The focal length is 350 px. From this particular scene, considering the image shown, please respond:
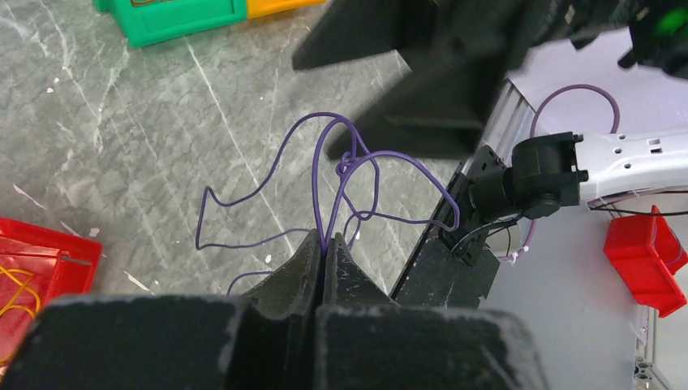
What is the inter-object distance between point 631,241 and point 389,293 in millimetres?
544

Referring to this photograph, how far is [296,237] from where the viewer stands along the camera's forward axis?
35.7cm

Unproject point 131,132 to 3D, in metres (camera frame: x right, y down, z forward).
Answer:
(-0.184, -0.057, 0.303)

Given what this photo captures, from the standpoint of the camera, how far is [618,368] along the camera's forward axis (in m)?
0.60

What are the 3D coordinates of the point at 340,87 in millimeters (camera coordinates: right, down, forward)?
(-3, -138, 442)

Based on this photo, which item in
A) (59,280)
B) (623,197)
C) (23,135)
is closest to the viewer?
(59,280)

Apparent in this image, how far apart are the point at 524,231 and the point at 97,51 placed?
59.4 cm

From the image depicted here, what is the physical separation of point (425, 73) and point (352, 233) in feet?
0.84

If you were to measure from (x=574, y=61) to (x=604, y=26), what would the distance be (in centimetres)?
46.6

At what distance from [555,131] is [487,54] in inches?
25.25

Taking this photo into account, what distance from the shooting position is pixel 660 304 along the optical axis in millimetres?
668

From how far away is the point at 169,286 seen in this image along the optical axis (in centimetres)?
28.7

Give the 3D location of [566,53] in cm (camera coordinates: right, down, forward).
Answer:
(37.3, -24.0, 57.8)

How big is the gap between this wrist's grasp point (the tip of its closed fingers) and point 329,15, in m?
0.16

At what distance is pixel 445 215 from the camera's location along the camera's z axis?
0.48 meters

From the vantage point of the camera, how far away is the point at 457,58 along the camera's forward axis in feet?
0.50

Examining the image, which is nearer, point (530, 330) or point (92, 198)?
point (92, 198)

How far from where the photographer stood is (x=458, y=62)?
0.511 feet

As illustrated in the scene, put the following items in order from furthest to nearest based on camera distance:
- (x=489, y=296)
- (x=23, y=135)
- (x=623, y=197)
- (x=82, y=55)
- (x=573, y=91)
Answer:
(x=623, y=197) > (x=573, y=91) > (x=489, y=296) > (x=82, y=55) > (x=23, y=135)

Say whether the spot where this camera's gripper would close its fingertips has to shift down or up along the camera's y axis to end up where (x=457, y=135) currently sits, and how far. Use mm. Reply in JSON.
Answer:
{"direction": "up", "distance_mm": 50}

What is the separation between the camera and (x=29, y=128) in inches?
10.51

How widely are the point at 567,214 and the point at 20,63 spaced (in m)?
0.78

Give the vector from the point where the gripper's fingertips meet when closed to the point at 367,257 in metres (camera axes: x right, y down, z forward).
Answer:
(0.034, 0.051, 0.245)

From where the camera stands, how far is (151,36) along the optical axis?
302mm

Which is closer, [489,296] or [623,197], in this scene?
[489,296]

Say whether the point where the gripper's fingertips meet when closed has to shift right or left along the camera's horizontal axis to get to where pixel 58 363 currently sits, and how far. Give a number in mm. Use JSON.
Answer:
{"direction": "left", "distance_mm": 19}
